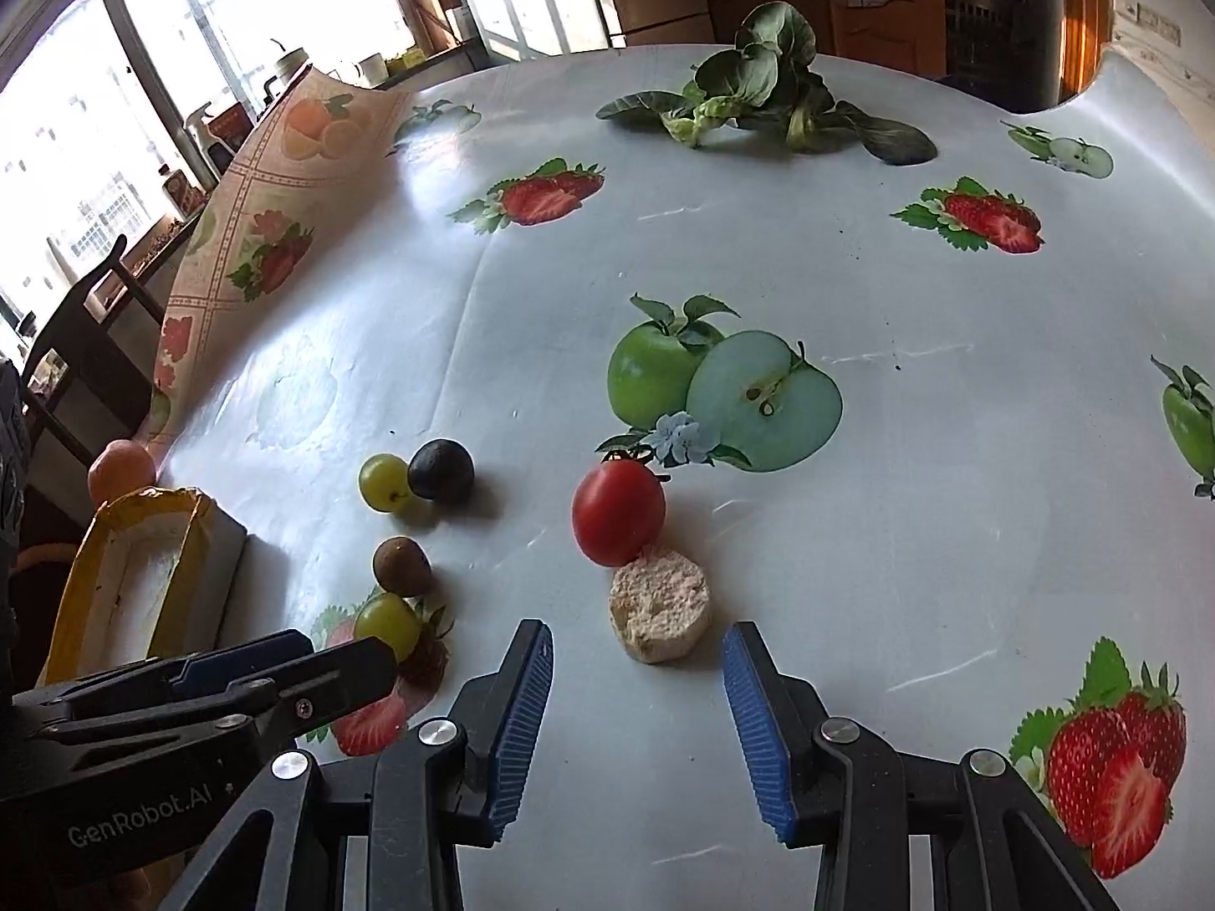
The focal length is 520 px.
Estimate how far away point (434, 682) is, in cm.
16.2
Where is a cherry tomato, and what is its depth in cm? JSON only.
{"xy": [619, 509], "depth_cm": 15.4}
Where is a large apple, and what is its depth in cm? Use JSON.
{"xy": [753, 391], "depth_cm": 18.7}
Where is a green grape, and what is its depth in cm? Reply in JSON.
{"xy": [381, 478], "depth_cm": 19.3}
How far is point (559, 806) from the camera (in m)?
0.131
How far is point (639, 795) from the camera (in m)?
0.128
